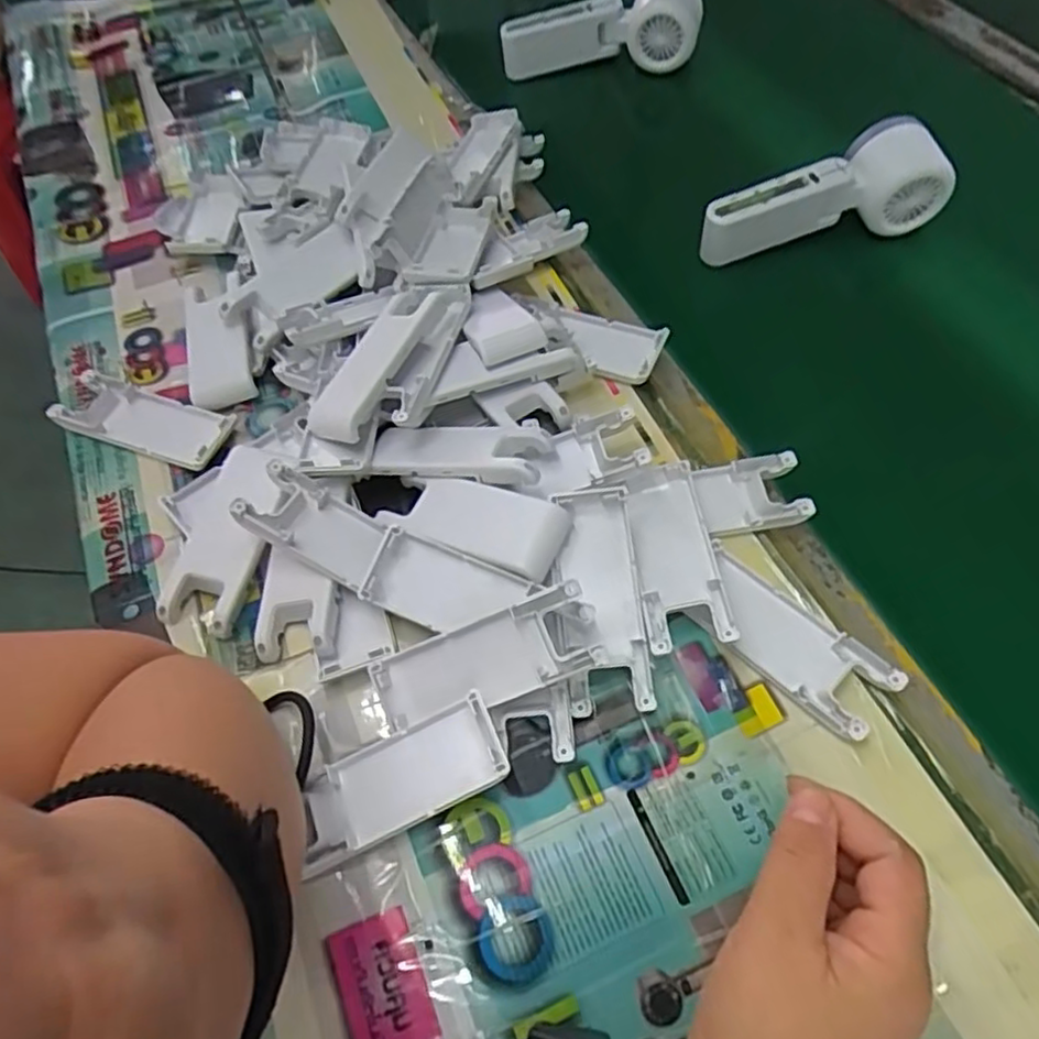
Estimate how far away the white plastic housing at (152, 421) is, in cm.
43.4
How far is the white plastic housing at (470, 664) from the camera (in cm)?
32.7
